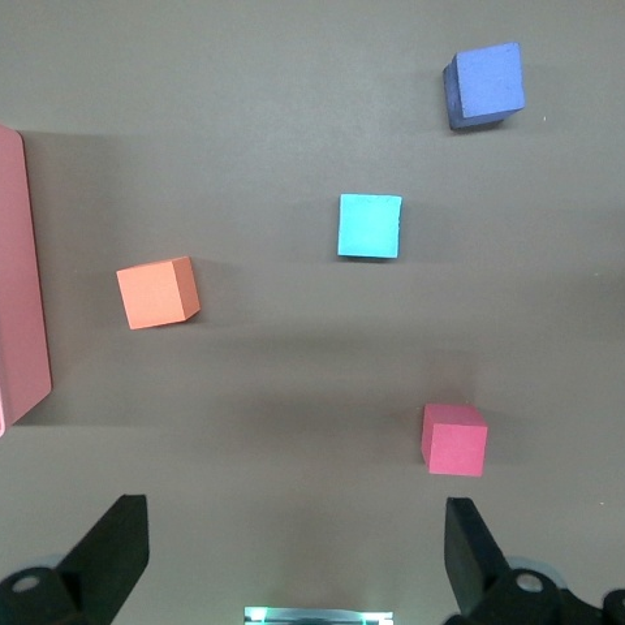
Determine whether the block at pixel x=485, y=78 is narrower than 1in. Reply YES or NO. NO.
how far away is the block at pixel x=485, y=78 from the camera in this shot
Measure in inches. 18.3in.
